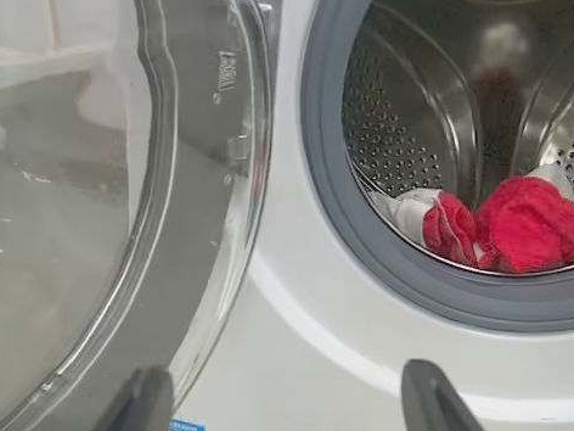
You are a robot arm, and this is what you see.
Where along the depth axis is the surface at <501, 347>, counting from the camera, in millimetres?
About 463 mm
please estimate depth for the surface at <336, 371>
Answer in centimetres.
About 48.2 cm
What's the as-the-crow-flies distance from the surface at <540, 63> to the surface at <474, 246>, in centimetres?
About 25.4 cm
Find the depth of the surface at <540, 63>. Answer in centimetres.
About 65.0 cm
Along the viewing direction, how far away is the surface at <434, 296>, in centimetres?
About 45.9 cm
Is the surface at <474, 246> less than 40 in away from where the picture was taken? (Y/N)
Y
